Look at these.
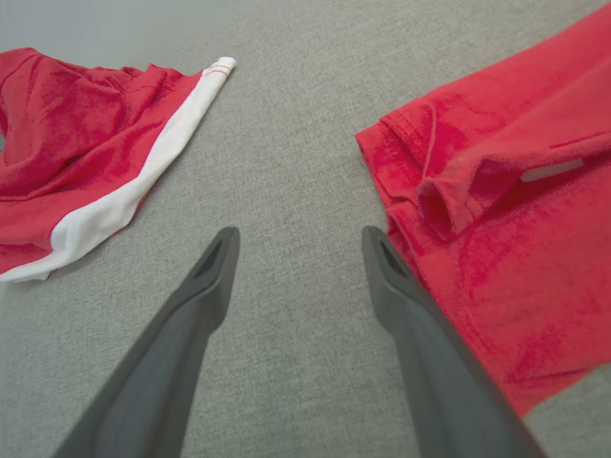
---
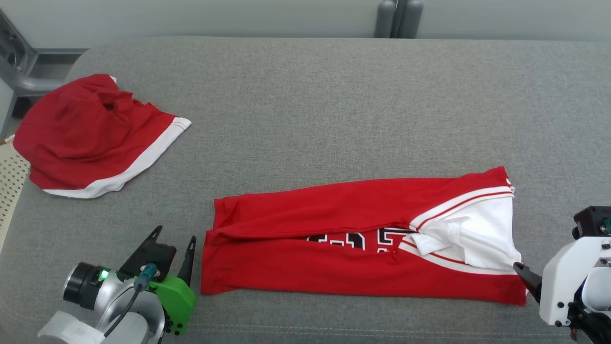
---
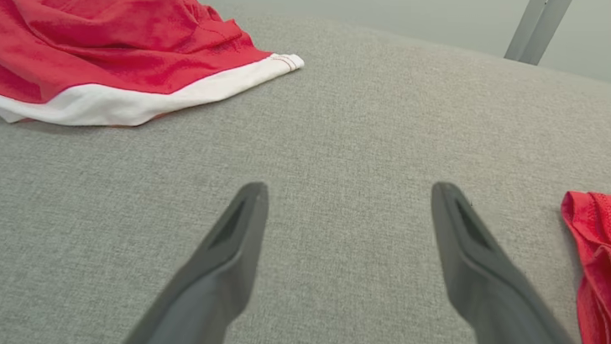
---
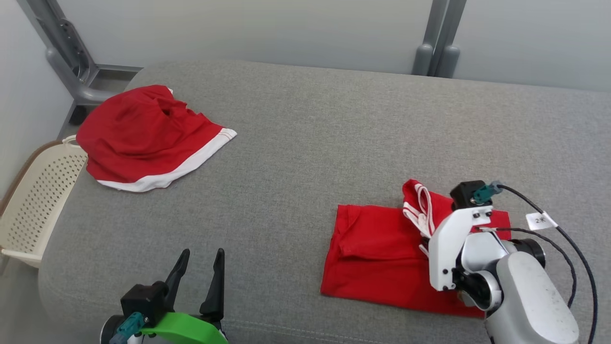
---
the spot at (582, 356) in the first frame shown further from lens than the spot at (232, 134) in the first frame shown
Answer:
No
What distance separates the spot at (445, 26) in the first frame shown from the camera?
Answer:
191 mm.
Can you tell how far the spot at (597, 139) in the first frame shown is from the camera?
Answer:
104 mm.
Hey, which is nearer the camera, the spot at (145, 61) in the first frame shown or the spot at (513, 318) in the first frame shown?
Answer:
The spot at (513, 318) in the first frame shown is closer to the camera.
